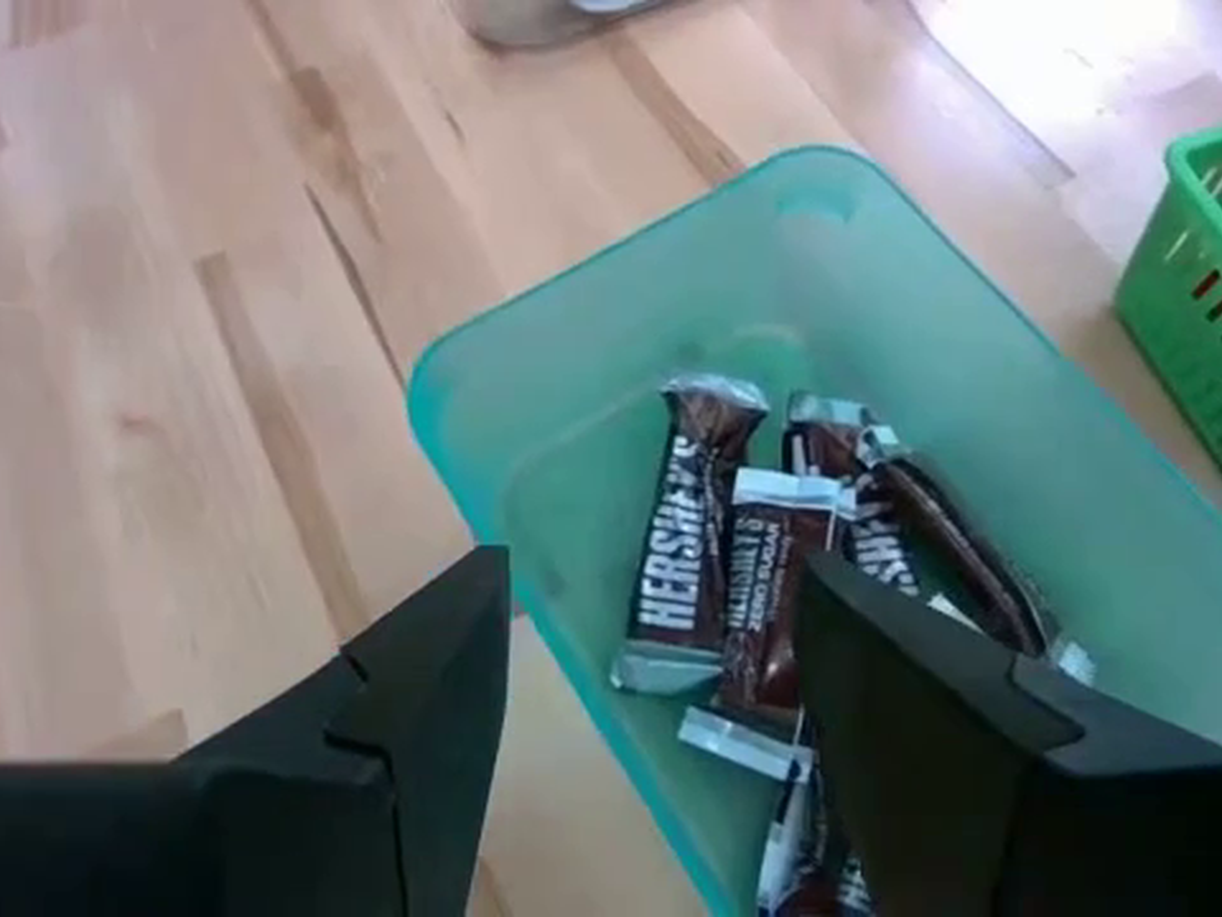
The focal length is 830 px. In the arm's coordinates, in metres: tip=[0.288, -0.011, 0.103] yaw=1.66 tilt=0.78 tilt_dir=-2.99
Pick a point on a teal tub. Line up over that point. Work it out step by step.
Teal tub: at (548, 411)
Spot straight below the gripper: (663, 707)
Offset right in the image: about -0.031 m
Offset up in the image: about 0.081 m
Image right, in the arm's axes = (cos(yaw), sin(yaw)) = (cos(1.66), sin(1.66)) = (-0.089, 0.996)
Image up, in the arm's axes = (-sin(yaw), cos(yaw)) = (-0.996, -0.089)
Move = offset right * image right + offset up * image up = -0.031 * (-0.089, 0.996) + 0.081 * (-0.996, -0.089) = (-0.078, -0.038) m
New position = tip + move = (0.288, -0.011) + (-0.078, -0.038) = (0.210, -0.049) m
Length of the move = sqrt((-0.078)^2 + (-0.038)^2) = 0.087 m
Lined up already (within 0.02 m)? 0.087 >= 0.02, so no
